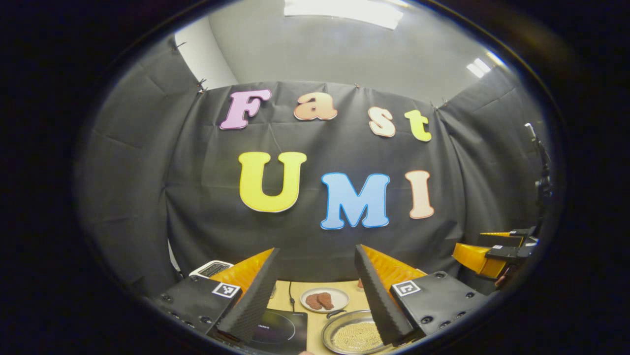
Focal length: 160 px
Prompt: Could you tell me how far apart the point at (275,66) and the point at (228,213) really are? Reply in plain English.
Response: Just about 2.576 m.

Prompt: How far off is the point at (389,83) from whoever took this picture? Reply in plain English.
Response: 1.876 m, roughly.

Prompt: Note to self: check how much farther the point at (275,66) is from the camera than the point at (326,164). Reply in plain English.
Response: 1.084 m behind.

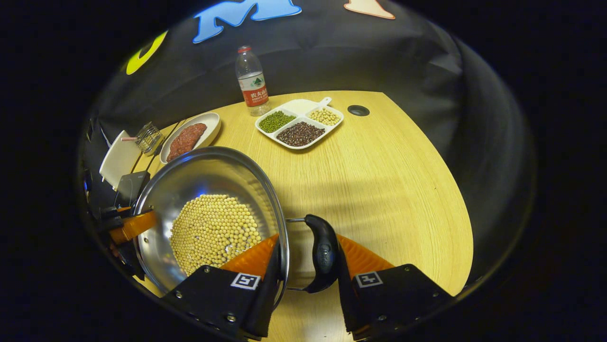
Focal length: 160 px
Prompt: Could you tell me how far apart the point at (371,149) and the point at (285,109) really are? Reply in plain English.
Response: Just about 0.223 m.

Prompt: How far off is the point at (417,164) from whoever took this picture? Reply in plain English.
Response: 0.217 m, roughly.

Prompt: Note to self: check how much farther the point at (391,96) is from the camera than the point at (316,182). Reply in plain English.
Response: 0.181 m behind.

